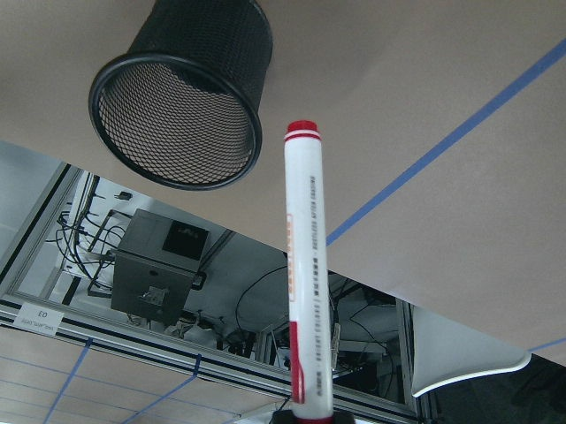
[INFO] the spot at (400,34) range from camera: 27.0cm.
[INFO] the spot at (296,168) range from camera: 14.7cm.
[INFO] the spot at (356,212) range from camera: 41.0cm.
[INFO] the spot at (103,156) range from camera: 38.0cm.
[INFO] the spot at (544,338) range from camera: 58.3cm.
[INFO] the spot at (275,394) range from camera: 102.7cm.
